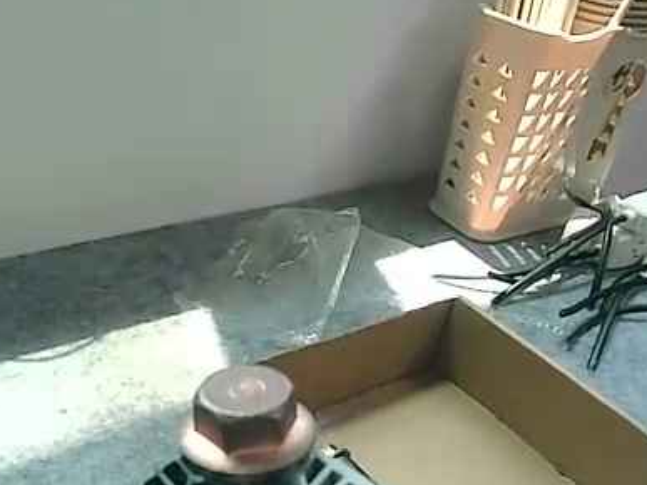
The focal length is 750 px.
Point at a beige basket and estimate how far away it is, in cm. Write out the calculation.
Location: (522, 94)
Opposite edges: (490, 239), (547, 31)
Apparent size = √((547 − 490)² + (239 − 31)²) = 216 px
True size ≈ 15.4 cm
Depth = focal length × true size / apparent size = 750 × 15.4 / 216 = 53.5 cm
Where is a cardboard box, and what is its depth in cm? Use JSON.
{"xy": [462, 420], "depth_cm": 41.1}
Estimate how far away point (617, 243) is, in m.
0.560
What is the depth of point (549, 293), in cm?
53.5
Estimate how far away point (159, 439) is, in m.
0.376
